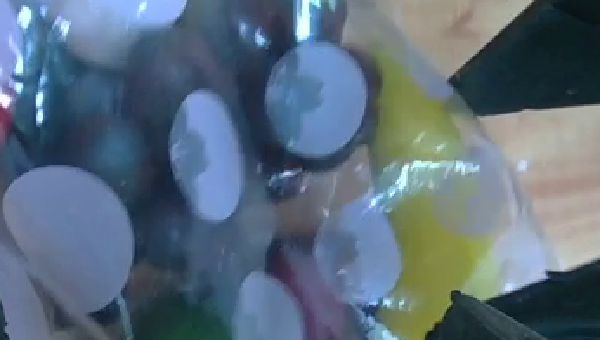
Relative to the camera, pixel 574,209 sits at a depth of 15 inches.
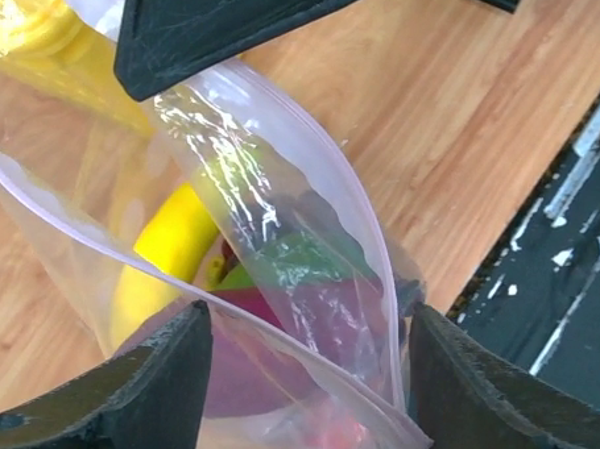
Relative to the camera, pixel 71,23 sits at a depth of 9 inches.
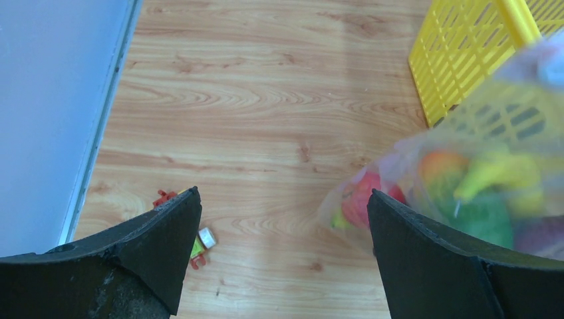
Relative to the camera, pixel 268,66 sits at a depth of 20 inches.
